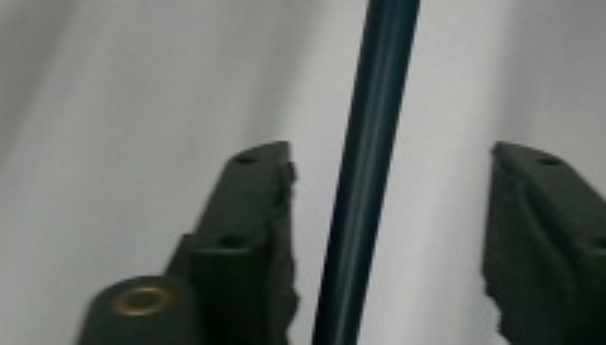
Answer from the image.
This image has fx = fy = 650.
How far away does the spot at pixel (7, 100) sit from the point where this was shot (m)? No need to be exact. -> Looks like 0.19 m.
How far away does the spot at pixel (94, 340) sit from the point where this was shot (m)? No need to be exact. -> Looks like 0.07 m.
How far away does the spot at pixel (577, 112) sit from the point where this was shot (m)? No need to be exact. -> Looks like 0.19 m.
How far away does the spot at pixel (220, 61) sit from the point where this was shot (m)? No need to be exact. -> Looks like 0.20 m.
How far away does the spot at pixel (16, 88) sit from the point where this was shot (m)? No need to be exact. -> Looks like 0.20 m.
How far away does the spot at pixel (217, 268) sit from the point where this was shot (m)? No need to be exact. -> Looks like 0.08 m.
